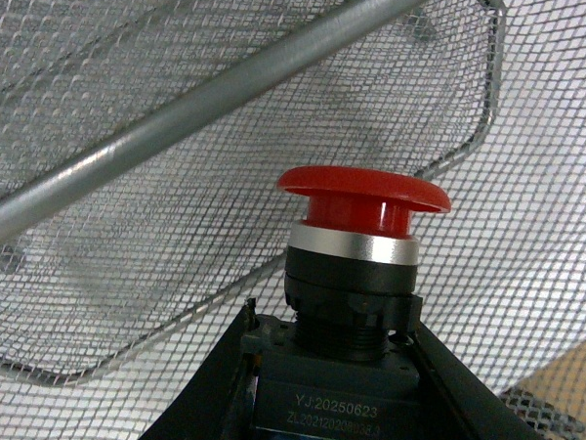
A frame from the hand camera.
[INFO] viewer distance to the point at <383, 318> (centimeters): 7.6
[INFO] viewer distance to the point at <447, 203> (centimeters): 8.1
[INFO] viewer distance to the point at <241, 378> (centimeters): 7.4
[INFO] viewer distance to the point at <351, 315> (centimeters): 7.6
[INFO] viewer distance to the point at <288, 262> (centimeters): 8.6
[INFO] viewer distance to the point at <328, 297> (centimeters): 7.7
